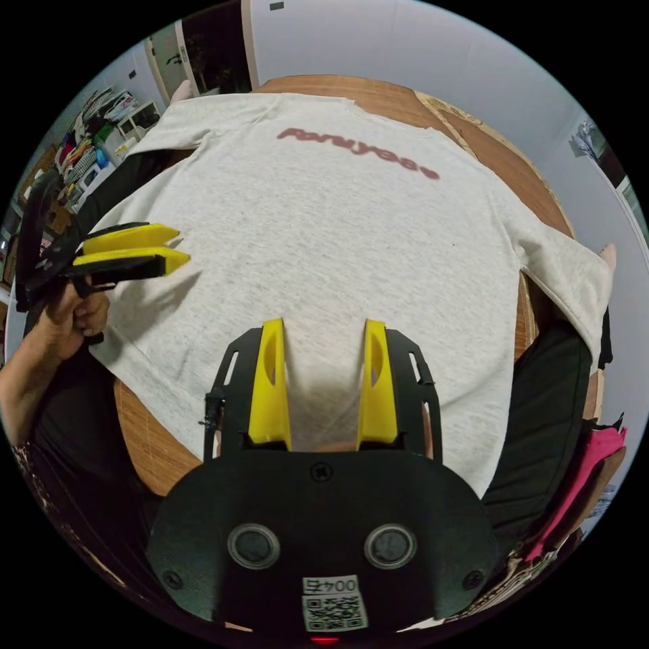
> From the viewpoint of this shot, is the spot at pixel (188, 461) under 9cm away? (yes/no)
no
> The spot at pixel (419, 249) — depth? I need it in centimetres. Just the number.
19.8
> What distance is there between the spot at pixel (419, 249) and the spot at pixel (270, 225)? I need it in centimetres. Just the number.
17.8
